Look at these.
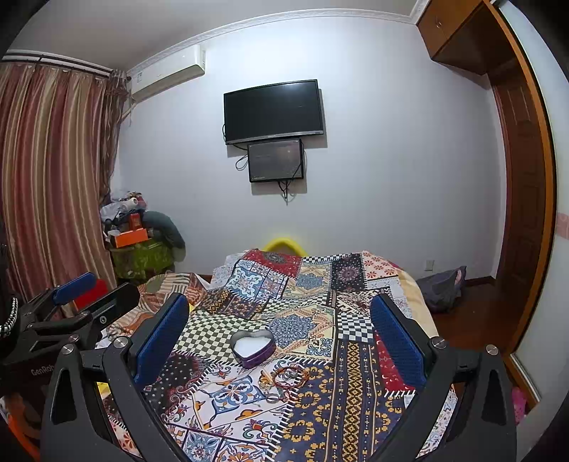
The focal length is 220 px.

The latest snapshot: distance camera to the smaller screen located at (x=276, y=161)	4.9 feet
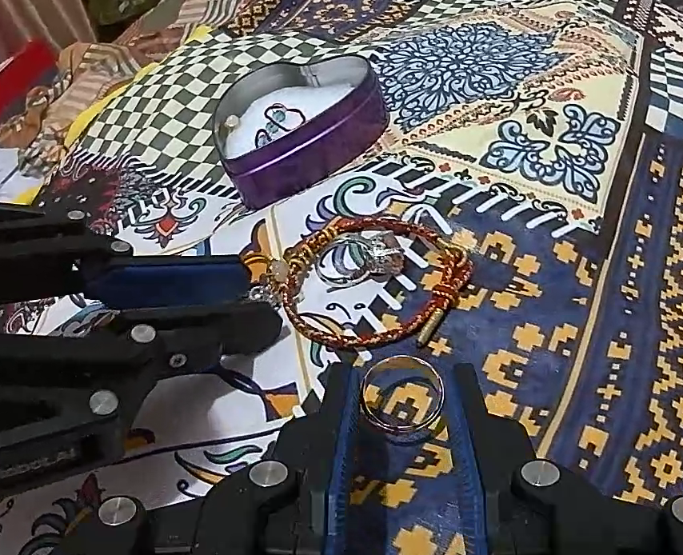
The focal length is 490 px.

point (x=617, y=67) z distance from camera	0.7 feet
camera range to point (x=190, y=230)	0.9 feet
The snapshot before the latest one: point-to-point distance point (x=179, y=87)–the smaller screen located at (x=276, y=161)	4.1 feet
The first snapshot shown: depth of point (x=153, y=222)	5.2 feet
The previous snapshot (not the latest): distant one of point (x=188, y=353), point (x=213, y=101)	point (x=213, y=101)
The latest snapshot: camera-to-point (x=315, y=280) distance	0.6 feet
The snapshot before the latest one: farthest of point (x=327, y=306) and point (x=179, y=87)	point (x=179, y=87)
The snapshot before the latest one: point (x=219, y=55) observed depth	4.6 feet
